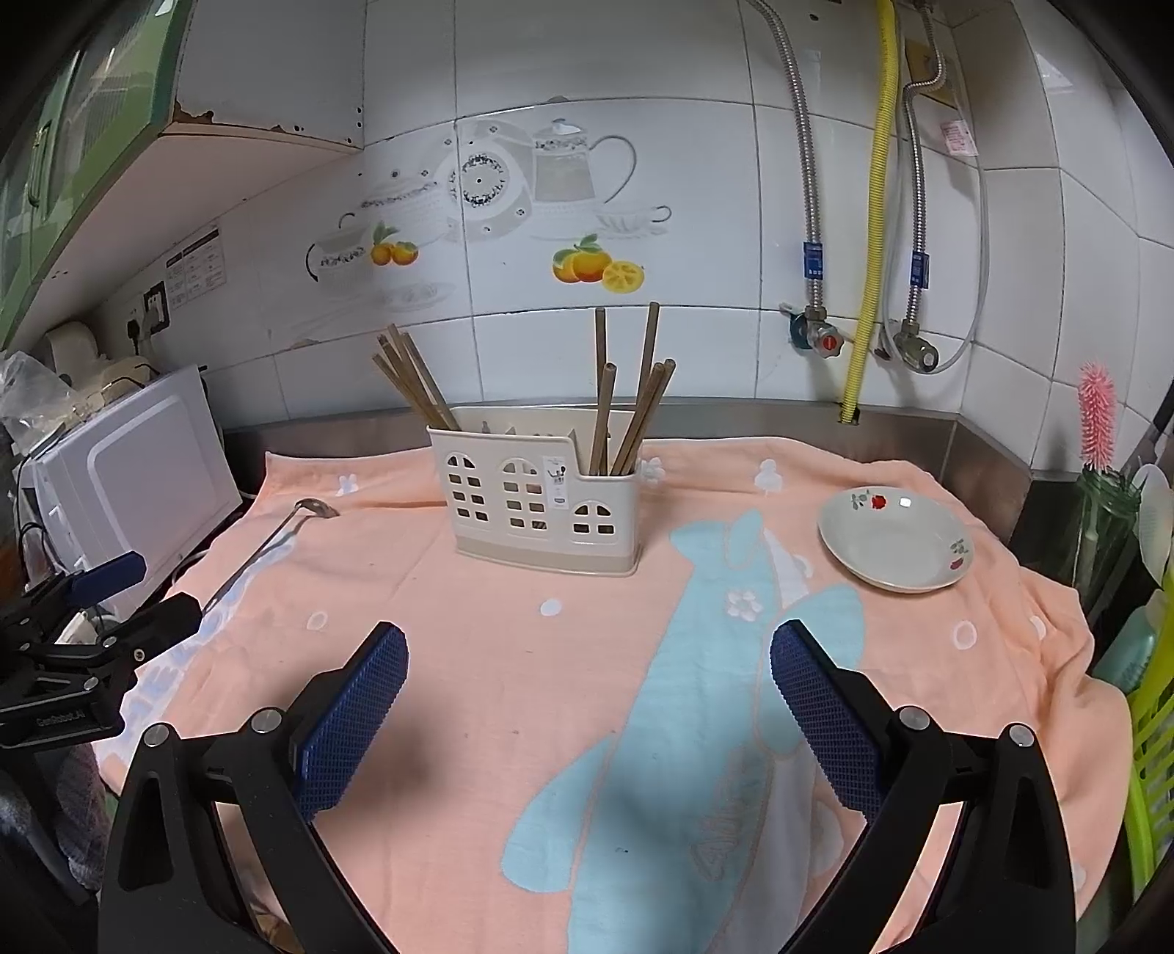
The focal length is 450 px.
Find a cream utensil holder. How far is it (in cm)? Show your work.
Pixel: (523, 505)
Opposite edges: (531, 567), (535, 407)
Span in the image = sqrt((535 - 531)^2 + (567 - 407)^2) = 160 px
True span ≈ 15.5 cm
Depth = focal length * true span / span in the image = 450 * 15.5 / 160 = 43.6 cm
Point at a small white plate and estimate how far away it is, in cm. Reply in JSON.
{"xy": [894, 538], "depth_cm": 41.5}
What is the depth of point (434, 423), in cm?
39.4
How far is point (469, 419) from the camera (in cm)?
44.4
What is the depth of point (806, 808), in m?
0.21
